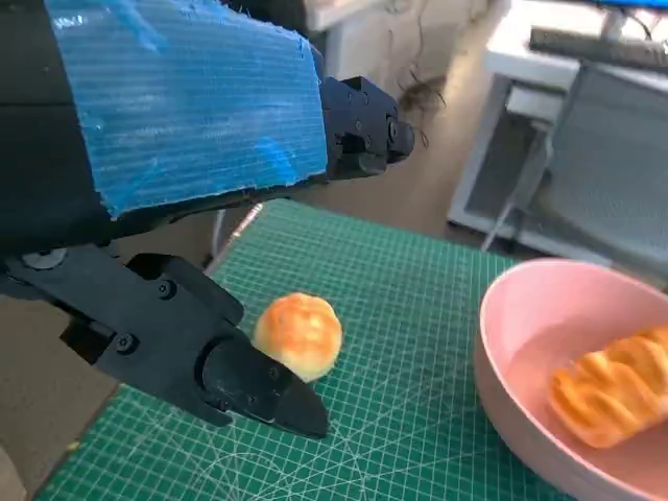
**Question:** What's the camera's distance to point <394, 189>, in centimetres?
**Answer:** approx. 166.6 centimetres

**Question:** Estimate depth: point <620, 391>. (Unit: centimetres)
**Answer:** approx. 28.0 centimetres

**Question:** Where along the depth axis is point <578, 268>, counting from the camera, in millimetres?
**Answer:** approx. 351 millimetres

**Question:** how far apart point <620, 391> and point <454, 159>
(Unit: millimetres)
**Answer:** approx. 1730 millimetres

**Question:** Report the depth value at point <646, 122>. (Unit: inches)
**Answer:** approx. 31.7 inches

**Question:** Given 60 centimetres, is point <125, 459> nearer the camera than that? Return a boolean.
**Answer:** true

